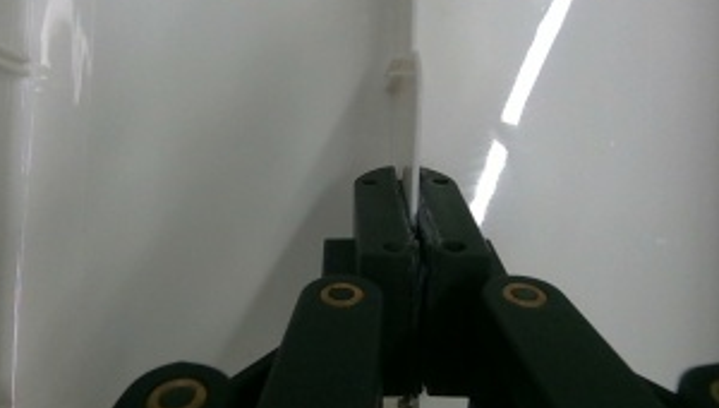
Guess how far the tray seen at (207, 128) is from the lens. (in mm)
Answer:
166
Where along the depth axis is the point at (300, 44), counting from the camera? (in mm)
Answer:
167
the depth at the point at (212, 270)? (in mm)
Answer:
167
